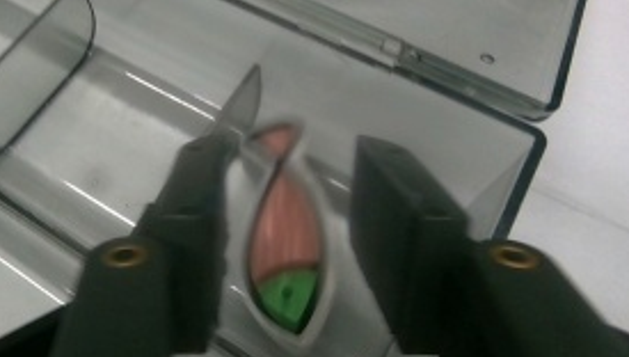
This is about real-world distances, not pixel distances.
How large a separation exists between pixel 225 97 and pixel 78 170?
0.046 metres

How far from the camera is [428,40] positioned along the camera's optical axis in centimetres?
15.7

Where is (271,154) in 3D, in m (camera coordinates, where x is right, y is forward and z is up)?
(-0.009, 0.104, 0.005)

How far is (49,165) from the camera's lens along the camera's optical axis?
13.0 centimetres

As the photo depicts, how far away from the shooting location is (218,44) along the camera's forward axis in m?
0.147

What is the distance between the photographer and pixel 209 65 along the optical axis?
14.5cm

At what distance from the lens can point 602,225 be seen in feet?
0.459

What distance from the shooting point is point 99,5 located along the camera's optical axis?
0.489 ft

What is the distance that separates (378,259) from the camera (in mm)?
86

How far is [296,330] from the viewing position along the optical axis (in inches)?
3.47

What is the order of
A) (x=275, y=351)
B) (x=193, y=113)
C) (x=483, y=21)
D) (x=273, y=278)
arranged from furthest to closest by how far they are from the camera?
(x=483, y=21) > (x=193, y=113) > (x=275, y=351) > (x=273, y=278)

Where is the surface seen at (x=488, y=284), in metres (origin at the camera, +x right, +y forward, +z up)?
(0.021, 0.066, -0.013)

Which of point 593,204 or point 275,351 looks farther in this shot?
point 593,204

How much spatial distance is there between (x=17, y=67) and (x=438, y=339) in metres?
0.120

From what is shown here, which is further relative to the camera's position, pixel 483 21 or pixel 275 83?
pixel 483 21

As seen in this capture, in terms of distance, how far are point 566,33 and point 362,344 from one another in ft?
0.372

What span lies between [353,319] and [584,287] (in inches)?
2.31

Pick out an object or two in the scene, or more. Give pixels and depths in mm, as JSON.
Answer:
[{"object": "small fish-shaped lure", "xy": [284, 241], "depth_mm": 94}]
